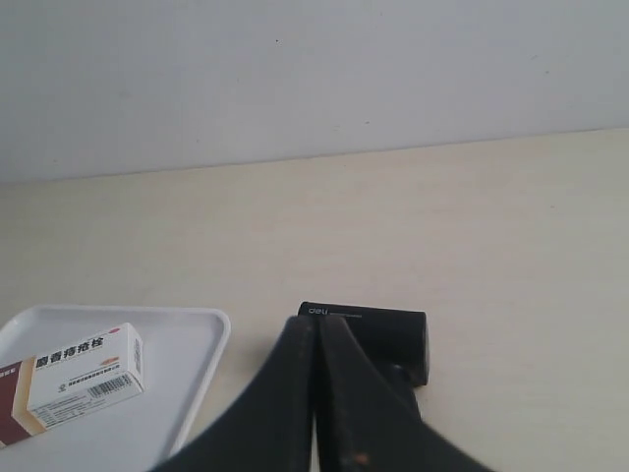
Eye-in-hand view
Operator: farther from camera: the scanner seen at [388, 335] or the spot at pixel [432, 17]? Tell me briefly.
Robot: I'd go with the spot at pixel [432, 17].
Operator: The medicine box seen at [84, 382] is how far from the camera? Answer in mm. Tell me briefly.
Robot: Somewhere near 397 millimetres.
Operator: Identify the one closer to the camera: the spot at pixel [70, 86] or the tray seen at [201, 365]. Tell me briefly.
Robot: Going with the tray seen at [201, 365].
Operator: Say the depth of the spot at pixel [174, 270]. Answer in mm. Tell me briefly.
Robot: Roughly 540 millimetres.
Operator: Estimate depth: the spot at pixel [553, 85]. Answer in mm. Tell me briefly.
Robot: I'd say 547 millimetres.
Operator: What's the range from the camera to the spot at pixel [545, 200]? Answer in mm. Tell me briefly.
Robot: Roughly 499 millimetres.
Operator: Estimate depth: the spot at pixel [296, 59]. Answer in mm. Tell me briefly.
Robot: Roughly 579 millimetres from the viewpoint.
